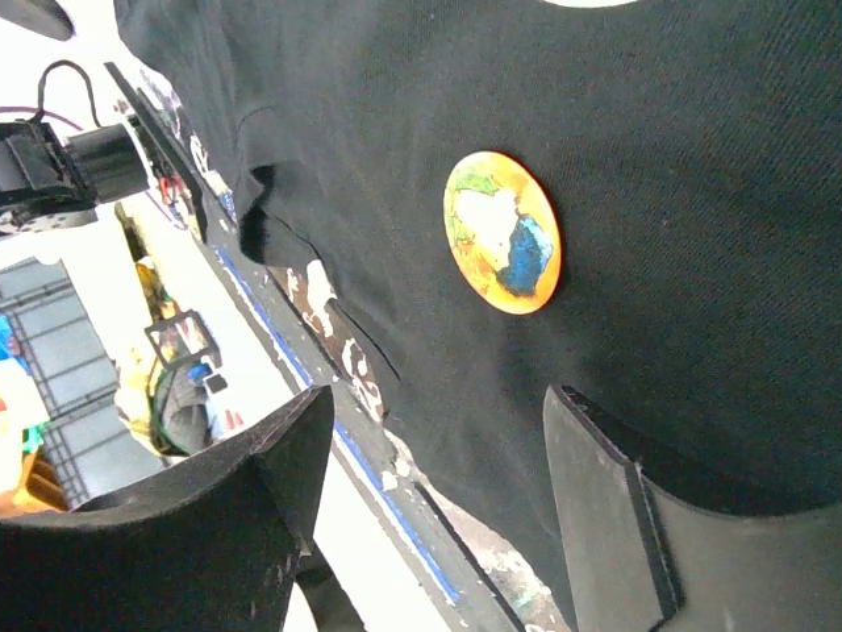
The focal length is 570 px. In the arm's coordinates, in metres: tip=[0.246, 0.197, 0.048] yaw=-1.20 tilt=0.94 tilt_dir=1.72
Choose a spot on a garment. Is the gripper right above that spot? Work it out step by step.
Garment: pixel (757, 141)
Where the gripper would land: (522, 347)
Error right in the picture ≈ 0.044 m
Error up in the picture ≈ 0.075 m
Picture right, in the arm's axes = (cos(yaw), sin(yaw)) = (cos(-1.20), sin(-1.20)) = (0.362, -0.932)
Picture up, in the arm's axes = (-sin(yaw), cos(yaw)) = (0.932, 0.362)
Move = error right × picture right + error up × picture up = 0.044 × (0.362, -0.932) + 0.075 × (0.932, 0.362) = (0.086, -0.014) m
Target = tip + move = (0.246, 0.197) + (0.086, -0.014) = (0.332, 0.183) m
Distance to move = √(0.086² + (-0.014)²) = 0.087 m
Lined up (within 0.02 m)? 0.087 ≥ 0.02, so no
